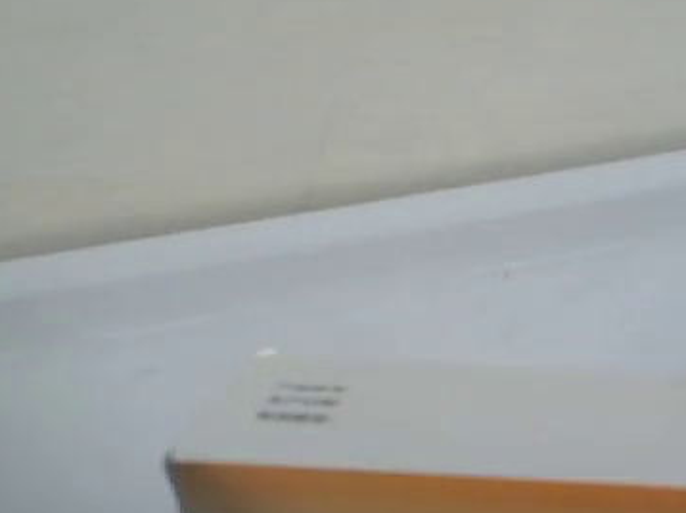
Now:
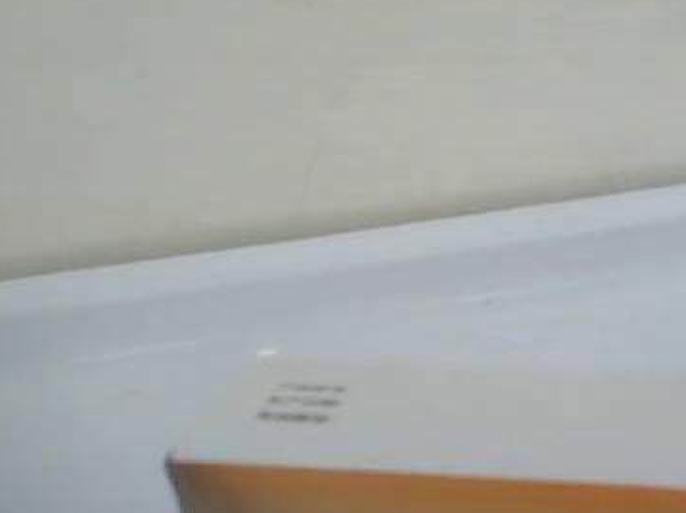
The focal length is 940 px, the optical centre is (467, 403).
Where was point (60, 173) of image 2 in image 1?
[64, 150]
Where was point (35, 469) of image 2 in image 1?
[49, 452]
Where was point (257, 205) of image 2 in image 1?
[265, 179]
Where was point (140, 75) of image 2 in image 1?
[143, 48]
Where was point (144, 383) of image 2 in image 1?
[155, 363]
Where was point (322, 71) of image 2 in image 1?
[328, 40]
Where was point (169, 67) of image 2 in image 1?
[172, 40]
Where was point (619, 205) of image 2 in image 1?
[635, 171]
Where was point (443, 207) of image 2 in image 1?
[454, 177]
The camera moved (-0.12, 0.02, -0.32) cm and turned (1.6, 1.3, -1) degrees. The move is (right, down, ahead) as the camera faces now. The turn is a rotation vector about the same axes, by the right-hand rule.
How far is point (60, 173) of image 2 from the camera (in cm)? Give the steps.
In image 1: (64, 150)
Lens distortion: small
Without the rotation = (64, 150) rotated by (-1.6, -1.3, 1) degrees = (46, 168)
Shift in x = 46 - 60 = -14 px
Pixels from centre = 46 - 467 = -421 px
Depth = (focal length × move right - pixels from centre × move ahead) / shift = (940 × (-0.12) - (-421) × (-0.32)) / (-14) = (-112.8 - 134.72) / (-14) = -247.52 / (-14) = 17.7 cm
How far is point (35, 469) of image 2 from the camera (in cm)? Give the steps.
In image 1: (49, 452)
Lens distortion: small
Without the rotation = (49, 452) rotated by (-1.6, -1.3, 1) degrees = (21, 471)
Shift in x = 21 - 35 = -14 px
Pixels from centre = 21 - 467 = -446 px
Depth = (focal length × move right - pixels from centre × move ahead) / shift = (940 × (-0.12) - (-446) × (-0.32)) / (-14) = (-112.8 - 142.72) / (-14) = -255.52 / (-14) = 18.3 cm
